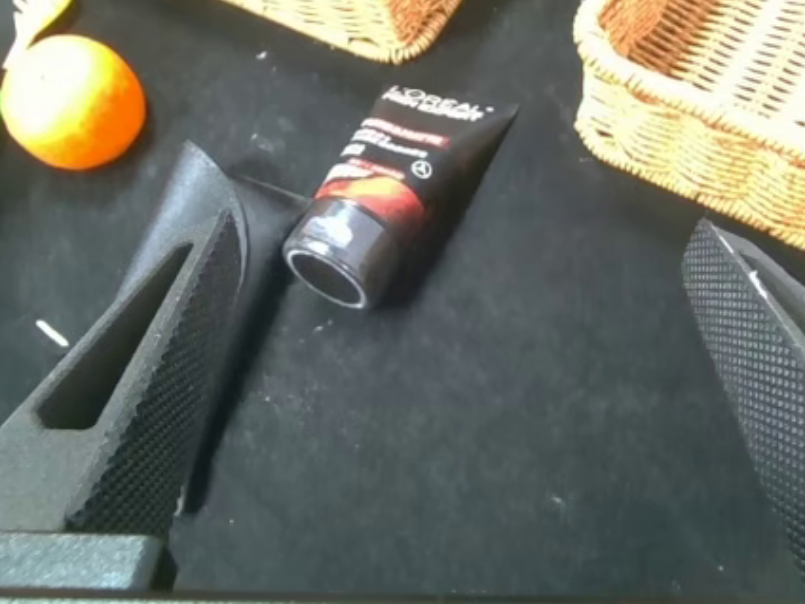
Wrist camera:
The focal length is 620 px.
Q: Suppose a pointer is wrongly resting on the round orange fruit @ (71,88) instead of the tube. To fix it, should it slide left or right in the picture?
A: right
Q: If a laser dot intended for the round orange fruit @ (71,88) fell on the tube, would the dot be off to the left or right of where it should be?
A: right
